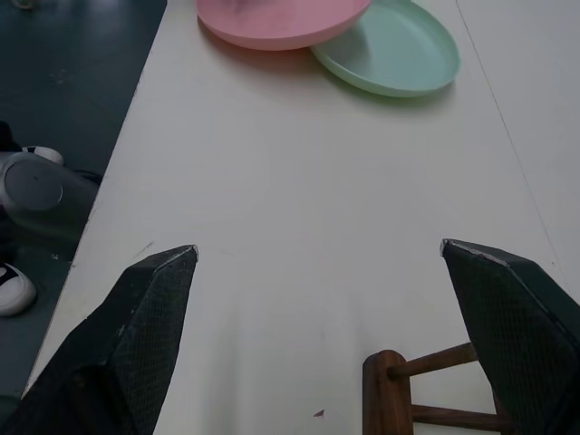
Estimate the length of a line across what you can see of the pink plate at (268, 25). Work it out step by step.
Real span ≈ 12.3 cm
Edge pixels: (206, 25), (351, 25)
Apparent span = 351 - 206 = 145 px
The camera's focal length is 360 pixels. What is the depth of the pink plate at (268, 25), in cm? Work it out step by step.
Distance from the camera = focal length · real span / apparent span = 360 · 12.3 / 145 = 30.5 cm
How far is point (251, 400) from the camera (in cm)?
18.5
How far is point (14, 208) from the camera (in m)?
0.346
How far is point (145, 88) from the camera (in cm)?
27.3
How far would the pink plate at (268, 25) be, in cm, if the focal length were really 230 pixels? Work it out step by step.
Distance from the camera = focal length · real span / apparent span = 230 · 12.3 / 145 = 19.5 cm
